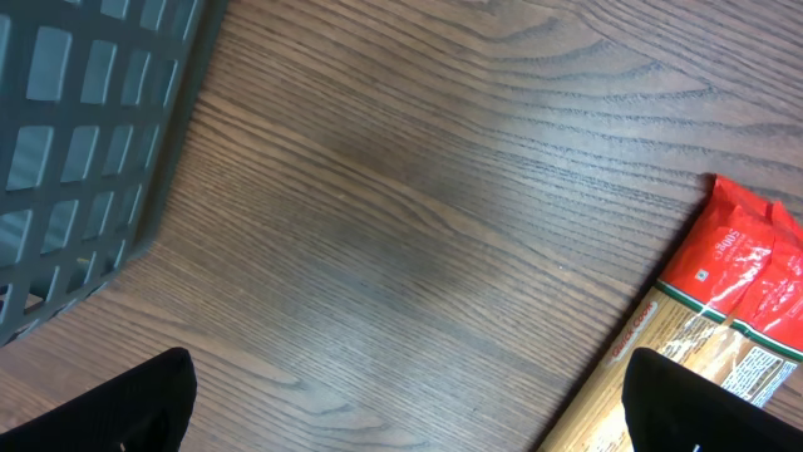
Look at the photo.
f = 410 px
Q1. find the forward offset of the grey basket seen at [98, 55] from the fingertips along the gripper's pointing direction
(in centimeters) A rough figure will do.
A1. 10 cm.

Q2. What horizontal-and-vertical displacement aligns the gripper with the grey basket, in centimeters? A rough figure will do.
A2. 12 cm left and 6 cm up.

